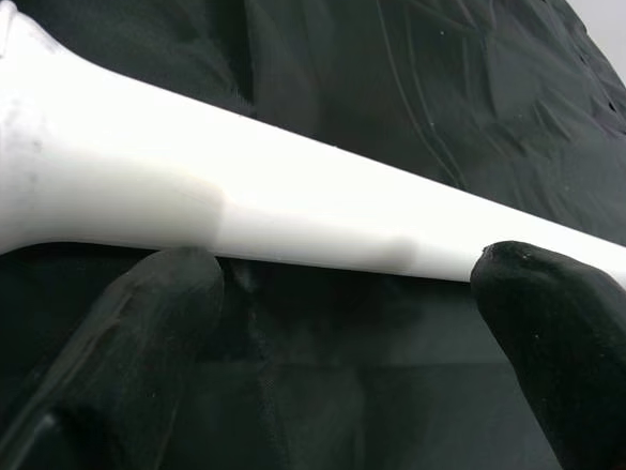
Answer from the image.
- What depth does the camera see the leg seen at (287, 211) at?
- Around 4.3 inches
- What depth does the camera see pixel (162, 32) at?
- Around 5.3 inches
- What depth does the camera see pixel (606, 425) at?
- Around 2.4 inches
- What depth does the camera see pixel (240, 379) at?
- Around 4.6 inches
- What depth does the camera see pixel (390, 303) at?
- Around 6.1 inches
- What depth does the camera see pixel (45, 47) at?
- Around 3.1 inches
